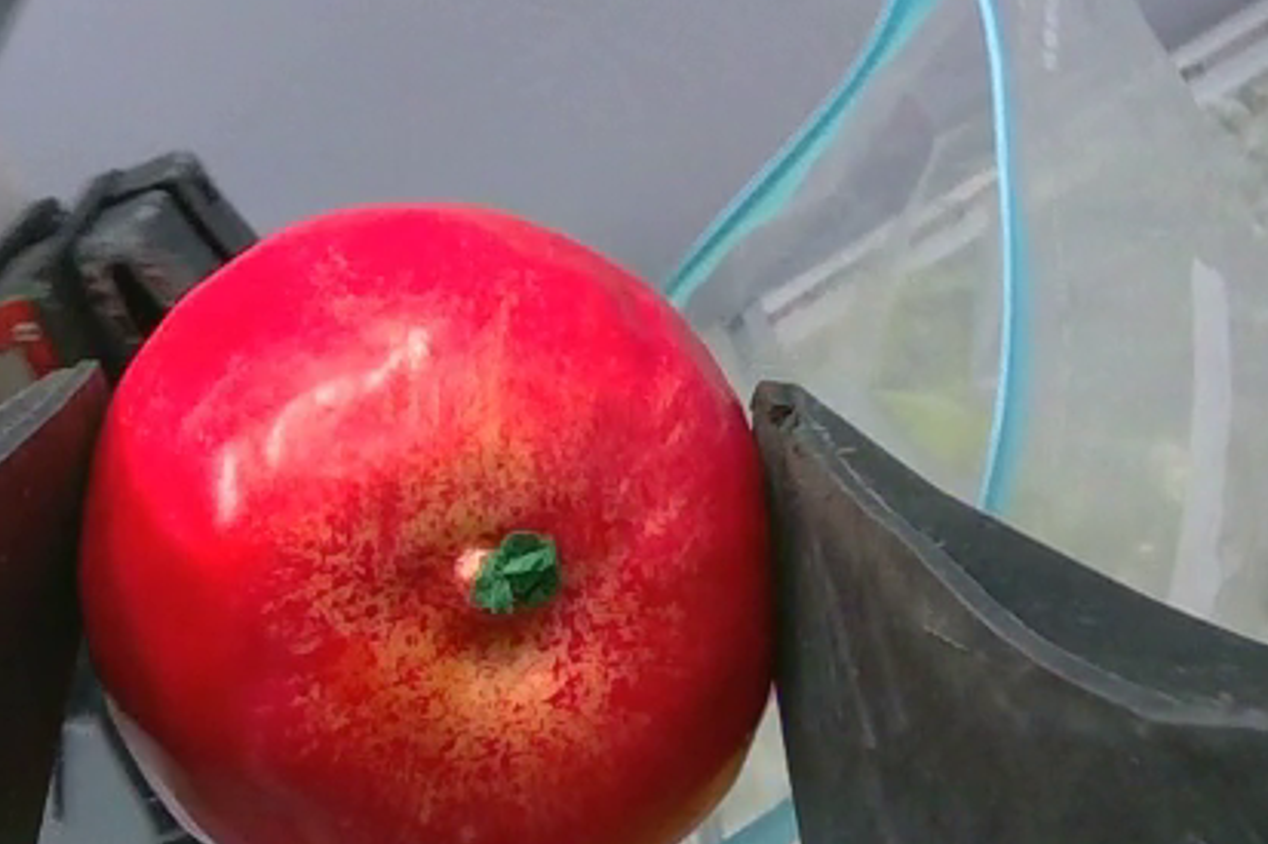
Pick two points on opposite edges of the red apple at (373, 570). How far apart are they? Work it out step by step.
Real size ≈ 6.3 cm
Edge pixels: (84, 570), (769, 570)
Apparent size = 769 - 84 = 685 px
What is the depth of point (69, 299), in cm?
17.7
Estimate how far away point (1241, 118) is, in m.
0.484
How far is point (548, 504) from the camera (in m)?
0.113
